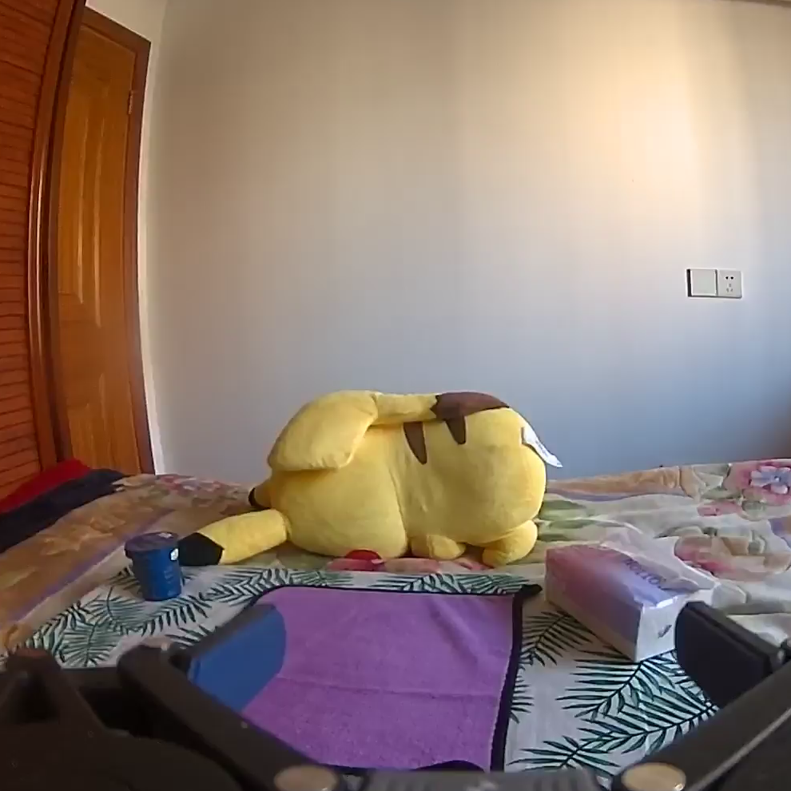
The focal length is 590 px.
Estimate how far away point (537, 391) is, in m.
1.713
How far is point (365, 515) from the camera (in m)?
0.740
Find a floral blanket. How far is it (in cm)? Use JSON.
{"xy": [780, 530], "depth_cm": 76.8}
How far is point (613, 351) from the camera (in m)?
1.661
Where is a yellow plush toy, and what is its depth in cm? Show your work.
Position in the image: (429, 476)
Opposite edges: (369, 550), (370, 392)
Apparent span = √((370 - 369)² + (550 - 392)²) = 158 px
True span ≈ 21.0 cm
Depth = focal length · true span / apparent span = 590 · 21.0 / 158 = 78.4 cm
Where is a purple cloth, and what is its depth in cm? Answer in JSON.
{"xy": [389, 678], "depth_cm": 44.5}
